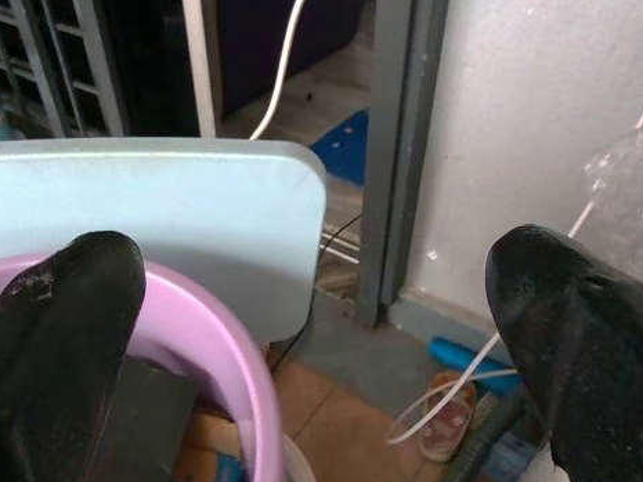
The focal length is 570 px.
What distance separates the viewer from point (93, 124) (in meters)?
1.358

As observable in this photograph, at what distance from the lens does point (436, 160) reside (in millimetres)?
903

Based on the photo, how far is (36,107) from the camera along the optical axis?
4.628ft

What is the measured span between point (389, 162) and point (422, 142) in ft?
0.191

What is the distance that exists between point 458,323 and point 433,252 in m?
0.139

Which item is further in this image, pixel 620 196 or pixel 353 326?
pixel 353 326

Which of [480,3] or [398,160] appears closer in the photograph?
[480,3]

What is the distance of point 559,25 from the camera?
69.9 cm

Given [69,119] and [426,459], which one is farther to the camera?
[69,119]

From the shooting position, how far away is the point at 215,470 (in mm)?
407

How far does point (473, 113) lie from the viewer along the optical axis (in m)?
0.826

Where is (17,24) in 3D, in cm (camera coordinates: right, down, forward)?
(-67.3, -48.1, 119.2)

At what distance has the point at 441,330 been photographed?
1057 millimetres

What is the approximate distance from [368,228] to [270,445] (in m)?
0.717

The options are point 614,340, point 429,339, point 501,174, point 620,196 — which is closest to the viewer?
point 614,340

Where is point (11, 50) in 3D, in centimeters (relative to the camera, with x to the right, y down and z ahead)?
(-75.1, -46.3, 130.7)

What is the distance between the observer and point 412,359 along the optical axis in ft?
3.453

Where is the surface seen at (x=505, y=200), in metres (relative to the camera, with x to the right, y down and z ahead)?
(0.279, -0.061, 0.874)

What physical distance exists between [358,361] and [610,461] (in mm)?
1001

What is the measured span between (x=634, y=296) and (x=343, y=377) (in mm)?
986

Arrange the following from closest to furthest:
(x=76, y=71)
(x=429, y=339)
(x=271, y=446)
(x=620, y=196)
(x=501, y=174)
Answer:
(x=620, y=196)
(x=271, y=446)
(x=501, y=174)
(x=429, y=339)
(x=76, y=71)

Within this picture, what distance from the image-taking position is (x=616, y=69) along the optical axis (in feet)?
2.269
